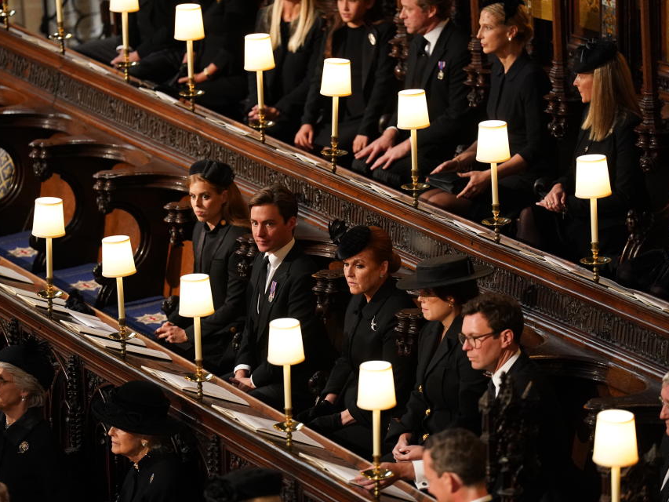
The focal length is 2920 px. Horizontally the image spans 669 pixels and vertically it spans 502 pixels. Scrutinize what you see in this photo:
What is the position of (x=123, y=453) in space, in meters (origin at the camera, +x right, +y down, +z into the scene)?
(-0.80, 0.77, 11.06)

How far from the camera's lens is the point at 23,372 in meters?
12.1

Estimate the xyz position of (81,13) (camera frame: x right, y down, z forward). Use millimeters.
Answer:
(-2070, -1939, 23880)

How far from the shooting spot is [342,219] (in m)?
13.9

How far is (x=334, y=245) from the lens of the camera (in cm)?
1352

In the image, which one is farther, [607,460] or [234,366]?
[234,366]

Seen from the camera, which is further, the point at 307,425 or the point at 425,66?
the point at 425,66

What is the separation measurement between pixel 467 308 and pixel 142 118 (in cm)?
611

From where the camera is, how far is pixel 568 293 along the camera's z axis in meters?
11.7

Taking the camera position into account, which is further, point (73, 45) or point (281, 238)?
point (73, 45)

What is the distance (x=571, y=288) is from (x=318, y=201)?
2.70m

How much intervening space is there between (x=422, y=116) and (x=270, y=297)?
1062mm

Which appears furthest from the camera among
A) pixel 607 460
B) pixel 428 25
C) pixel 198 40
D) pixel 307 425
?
pixel 198 40

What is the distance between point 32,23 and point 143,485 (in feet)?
43.3

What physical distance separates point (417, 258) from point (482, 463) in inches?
178

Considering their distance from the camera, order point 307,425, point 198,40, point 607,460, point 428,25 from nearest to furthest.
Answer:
point 607,460
point 307,425
point 428,25
point 198,40

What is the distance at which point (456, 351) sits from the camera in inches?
436

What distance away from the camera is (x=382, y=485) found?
32.6 ft

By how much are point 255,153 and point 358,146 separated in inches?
37.0

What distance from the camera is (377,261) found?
11.9 m

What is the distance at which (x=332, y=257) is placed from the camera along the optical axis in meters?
13.7

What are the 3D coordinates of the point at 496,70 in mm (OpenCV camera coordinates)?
(801, -888, 14404)

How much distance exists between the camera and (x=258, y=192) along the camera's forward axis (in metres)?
12.9
